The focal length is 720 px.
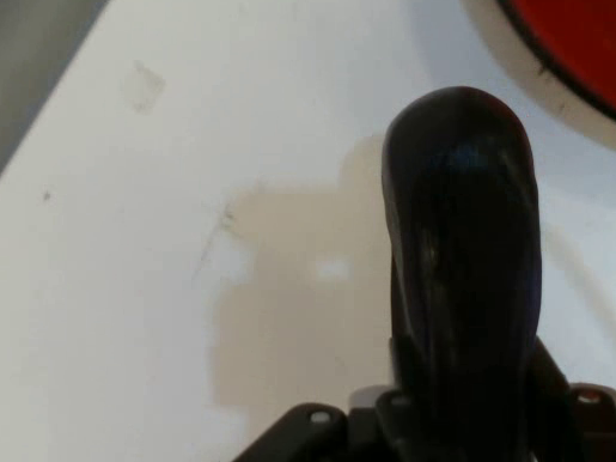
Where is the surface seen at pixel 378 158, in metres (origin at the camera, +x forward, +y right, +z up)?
(0.323, 0.032, 0.032)

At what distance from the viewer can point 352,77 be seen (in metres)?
0.330

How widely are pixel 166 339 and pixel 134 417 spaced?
0.131 feet

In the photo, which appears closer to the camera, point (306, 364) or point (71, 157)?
point (306, 364)

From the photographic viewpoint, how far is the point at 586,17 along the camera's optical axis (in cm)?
29.9

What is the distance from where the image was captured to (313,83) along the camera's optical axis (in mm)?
334

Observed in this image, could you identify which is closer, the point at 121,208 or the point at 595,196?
the point at 595,196

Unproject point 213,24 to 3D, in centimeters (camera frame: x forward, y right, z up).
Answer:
(34.7, -4.4, 9.7)

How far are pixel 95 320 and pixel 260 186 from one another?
103mm

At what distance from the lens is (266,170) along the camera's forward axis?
33.6cm

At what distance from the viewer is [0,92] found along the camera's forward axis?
0.374 m

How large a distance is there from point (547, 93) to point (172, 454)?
0.234 metres

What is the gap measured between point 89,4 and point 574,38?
22.8 centimetres

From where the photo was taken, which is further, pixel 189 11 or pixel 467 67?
pixel 189 11

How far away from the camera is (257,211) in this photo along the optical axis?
1.103 feet

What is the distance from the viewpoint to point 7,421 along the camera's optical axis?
360 mm

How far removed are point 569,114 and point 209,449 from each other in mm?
219

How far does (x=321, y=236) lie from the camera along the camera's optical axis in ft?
1.078

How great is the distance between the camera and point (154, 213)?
348mm

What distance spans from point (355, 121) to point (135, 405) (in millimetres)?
168

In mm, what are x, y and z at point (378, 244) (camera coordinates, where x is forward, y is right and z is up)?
(322, 32, -6)
